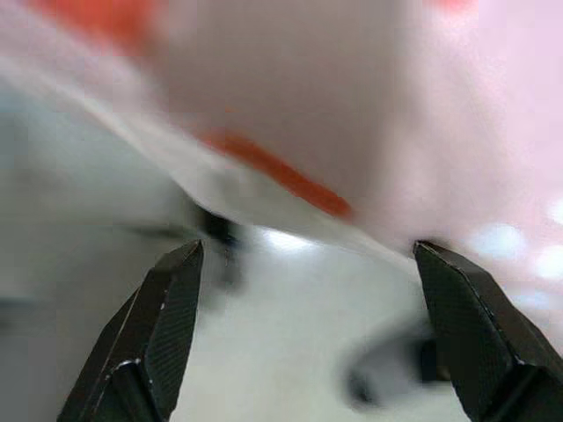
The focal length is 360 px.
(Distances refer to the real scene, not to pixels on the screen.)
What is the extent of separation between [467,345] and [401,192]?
0.040m

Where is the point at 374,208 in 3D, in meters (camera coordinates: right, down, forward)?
(0.026, 0.001, 0.101)

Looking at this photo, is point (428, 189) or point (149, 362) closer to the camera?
point (149, 362)

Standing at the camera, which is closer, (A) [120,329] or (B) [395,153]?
(A) [120,329]

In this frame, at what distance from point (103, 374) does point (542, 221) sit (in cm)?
11.4

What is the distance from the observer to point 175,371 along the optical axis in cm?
8.3

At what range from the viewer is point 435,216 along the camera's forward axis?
101mm

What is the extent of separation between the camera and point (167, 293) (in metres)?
0.082

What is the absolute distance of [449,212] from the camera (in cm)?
10.2

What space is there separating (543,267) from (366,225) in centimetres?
5.1

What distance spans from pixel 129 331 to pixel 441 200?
8.6 cm

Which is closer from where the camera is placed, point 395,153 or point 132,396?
point 132,396

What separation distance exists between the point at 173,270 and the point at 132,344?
23mm

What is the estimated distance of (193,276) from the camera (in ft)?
0.352

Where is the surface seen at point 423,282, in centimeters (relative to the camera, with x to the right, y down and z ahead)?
(3.9, 2.1, 9.8)

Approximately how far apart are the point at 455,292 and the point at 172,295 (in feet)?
0.223

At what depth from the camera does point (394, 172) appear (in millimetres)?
98

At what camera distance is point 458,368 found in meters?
0.081

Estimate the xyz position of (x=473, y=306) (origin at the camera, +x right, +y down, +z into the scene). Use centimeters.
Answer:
(4.3, 2.2, 8.0)

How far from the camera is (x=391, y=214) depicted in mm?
99

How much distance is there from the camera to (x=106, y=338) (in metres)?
0.070
